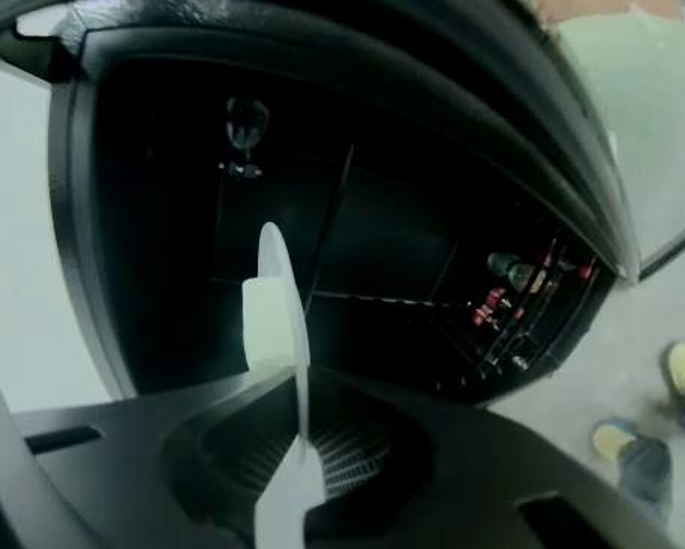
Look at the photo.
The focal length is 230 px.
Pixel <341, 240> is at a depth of 38 centimetres.
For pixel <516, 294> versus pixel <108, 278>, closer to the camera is pixel <108, 278>.
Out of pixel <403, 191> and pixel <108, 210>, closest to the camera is pixel <108, 210>.
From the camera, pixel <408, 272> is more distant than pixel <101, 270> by 37 centimetres.
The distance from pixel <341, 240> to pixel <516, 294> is 37 centimetres.
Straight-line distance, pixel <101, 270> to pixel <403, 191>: 39 centimetres.
